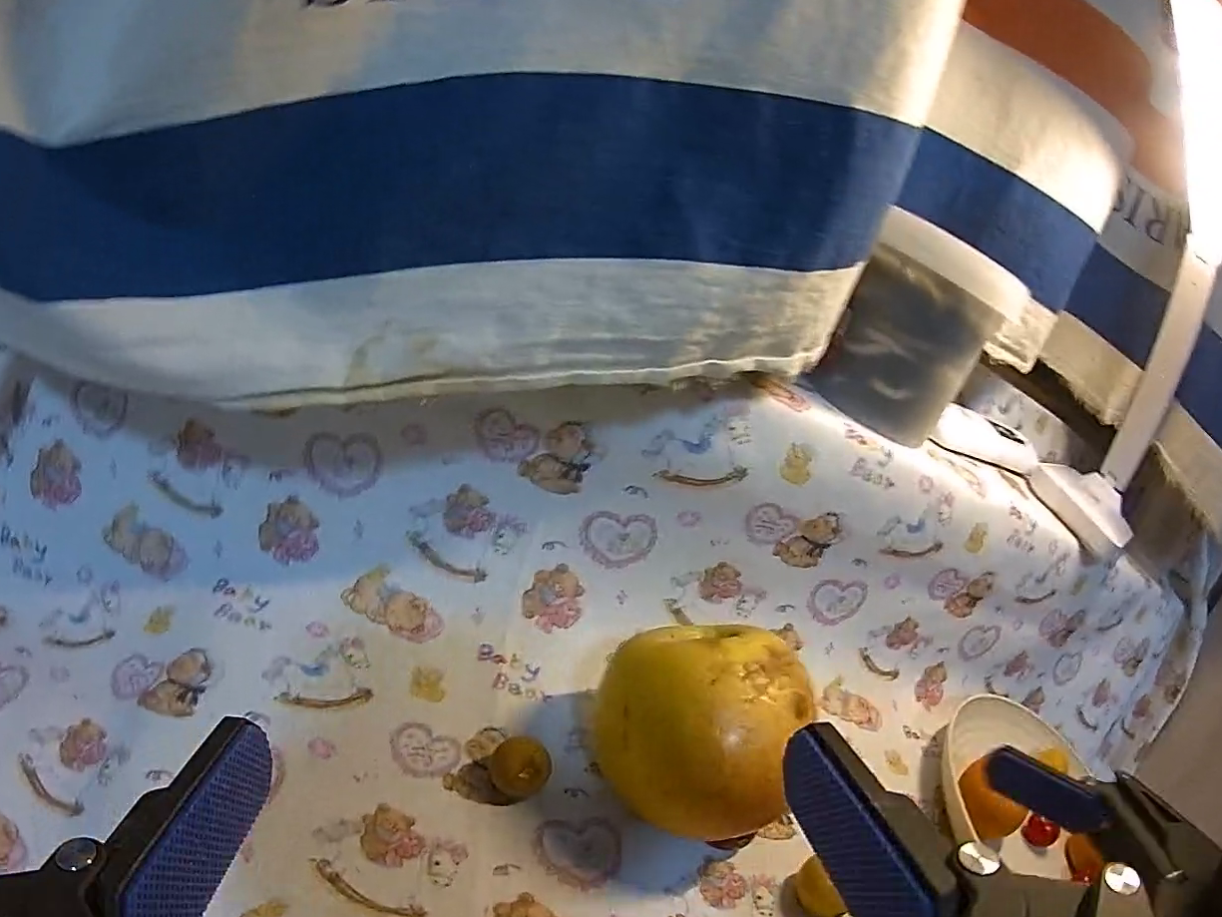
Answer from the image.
To pick up the small yellow fruit near (x=517, y=764), how wide is it across?
2.4 centimeters.
At what distance from the camera does the small yellow fruit near (x=517, y=764) appear?
21.5 centimeters.
